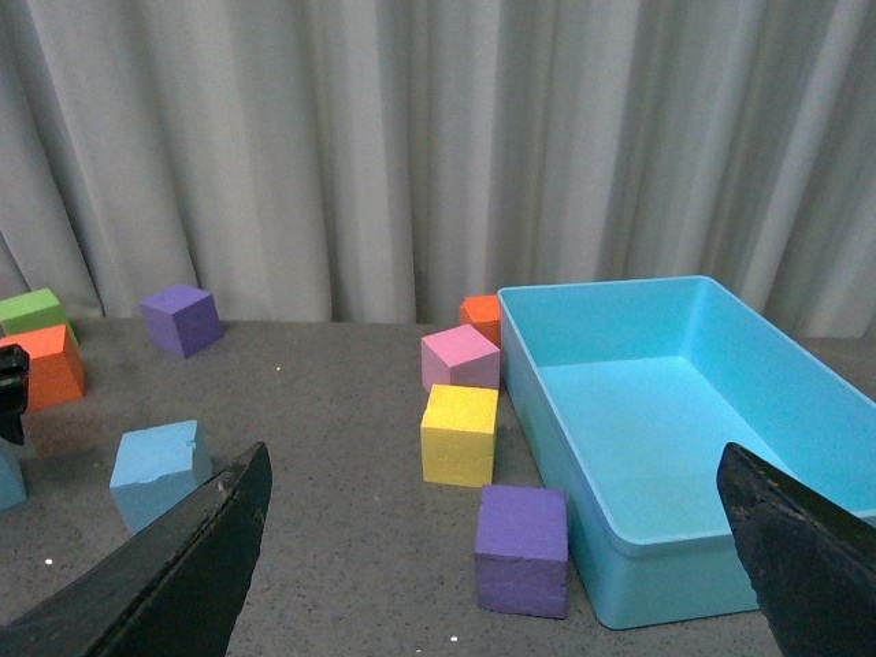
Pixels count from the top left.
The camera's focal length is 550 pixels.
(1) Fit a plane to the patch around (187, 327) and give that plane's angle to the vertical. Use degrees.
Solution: Approximately 0 degrees.
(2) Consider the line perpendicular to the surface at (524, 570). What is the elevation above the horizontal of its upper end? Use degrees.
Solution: Approximately 4 degrees.
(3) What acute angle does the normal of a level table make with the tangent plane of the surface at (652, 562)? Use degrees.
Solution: Approximately 5 degrees.
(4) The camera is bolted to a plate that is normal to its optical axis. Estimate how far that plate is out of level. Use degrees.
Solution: Approximately 60 degrees.
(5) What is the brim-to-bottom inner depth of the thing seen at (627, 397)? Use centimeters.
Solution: Approximately 9.5 cm.
